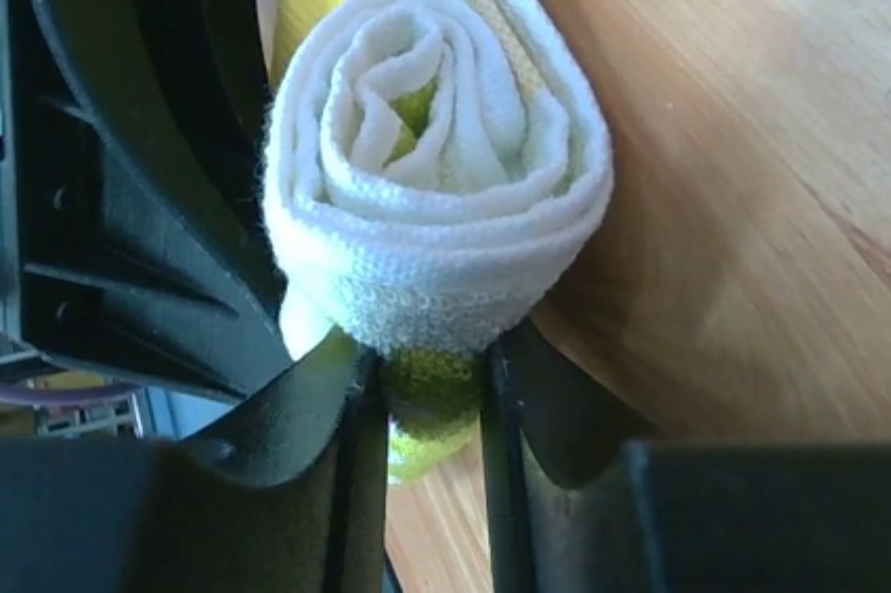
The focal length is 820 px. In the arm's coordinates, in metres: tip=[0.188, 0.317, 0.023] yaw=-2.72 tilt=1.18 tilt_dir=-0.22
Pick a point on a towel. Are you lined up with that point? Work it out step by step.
Towel: at (437, 181)
Going straight down, the gripper lands at: (506, 294)
Gap right in the image: about 0.022 m (as if seen from straight overhead; perspective puts the point's pixel left of the landing spot)
Gap up in the image: about 0.031 m
Image right, in the arm's axes = (cos(yaw), sin(yaw)) = (cos(-2.72), sin(-2.72)) = (-0.912, -0.409)
Image up, in the arm's axes = (-sin(yaw), cos(yaw)) = (0.409, -0.912)
Move = gap right * image right + gap up * image up = 0.022 * (-0.912, -0.409) + 0.031 * (0.409, -0.912) = (-0.007, -0.037) m
Goal = tip + move = (0.188, 0.317) + (-0.007, -0.037) = (0.181, 0.280) m
Distance to move = sqrt((-0.007)^2 + (-0.037)^2) = 0.038 m
Lined up (within 0.02 m)? 0.038 >= 0.02, so no
